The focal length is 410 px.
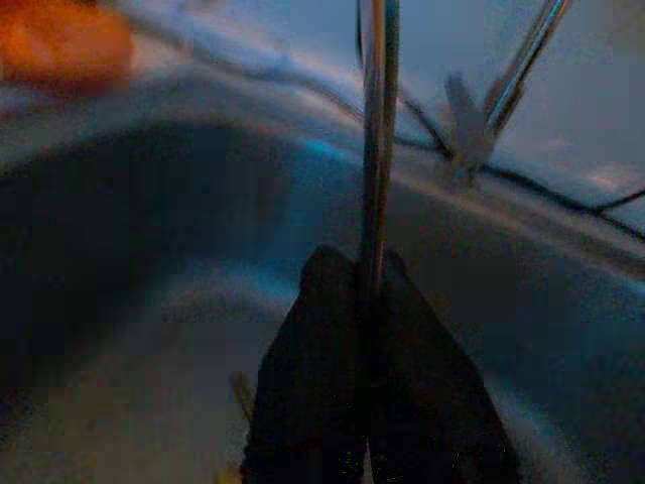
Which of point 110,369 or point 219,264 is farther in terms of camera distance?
point 219,264

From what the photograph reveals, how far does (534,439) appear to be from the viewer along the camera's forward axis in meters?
0.347

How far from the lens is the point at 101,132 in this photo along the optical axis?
0.230m

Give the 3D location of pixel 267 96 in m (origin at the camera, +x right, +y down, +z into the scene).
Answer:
(-0.050, -0.131, 0.381)

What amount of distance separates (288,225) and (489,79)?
0.222 m

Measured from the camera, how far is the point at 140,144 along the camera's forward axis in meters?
0.260

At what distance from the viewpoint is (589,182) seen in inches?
15.36

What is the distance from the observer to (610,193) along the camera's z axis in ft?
1.276

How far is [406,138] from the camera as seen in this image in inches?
15.43

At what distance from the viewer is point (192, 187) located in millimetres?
311

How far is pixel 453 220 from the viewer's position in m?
0.338

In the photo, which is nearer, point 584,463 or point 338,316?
point 338,316

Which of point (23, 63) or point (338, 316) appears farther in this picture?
point (23, 63)

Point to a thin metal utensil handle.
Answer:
[375, 151]

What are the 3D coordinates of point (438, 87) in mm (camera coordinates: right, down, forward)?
(111, -137, 372)

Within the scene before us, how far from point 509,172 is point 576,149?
63 mm

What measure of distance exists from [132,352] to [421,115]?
32.6cm

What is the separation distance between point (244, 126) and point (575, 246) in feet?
0.966
